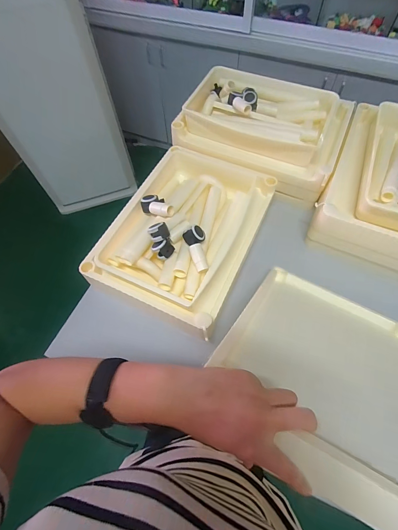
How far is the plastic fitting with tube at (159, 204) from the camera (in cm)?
65.1
